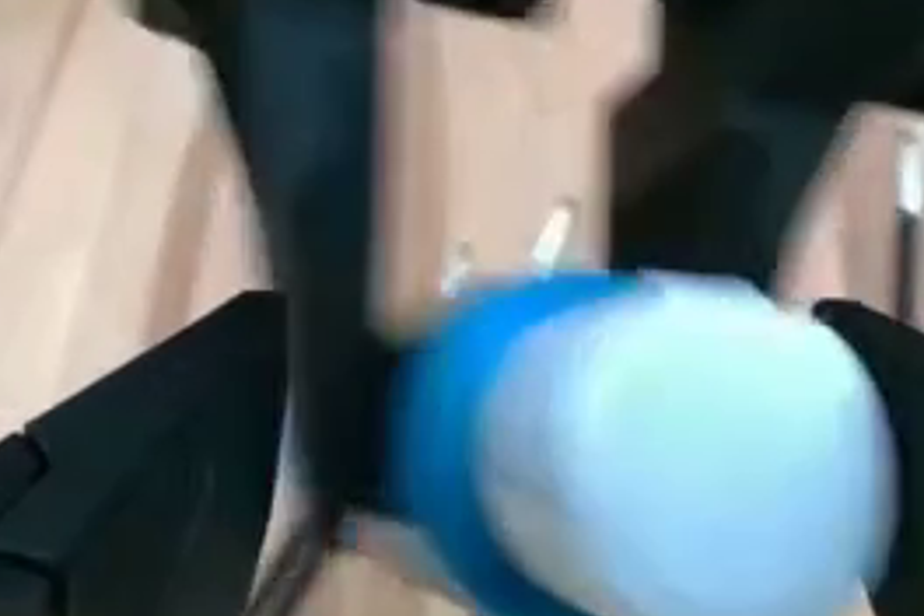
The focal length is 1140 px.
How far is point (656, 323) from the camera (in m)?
0.08
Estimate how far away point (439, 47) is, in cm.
45.2
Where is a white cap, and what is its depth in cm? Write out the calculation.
Pixel: (687, 435)
Opposite edges: (509, 370), (885, 558)
Apparent size = sqrt((885 - 509)**2 + (558 - 370)**2) = 420 px
True size ~ 3.2 cm
Distance from the camera = focal length * true size / apparent size = 1140 * 3.2 / 420 = 8.7 cm
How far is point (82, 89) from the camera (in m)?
0.47
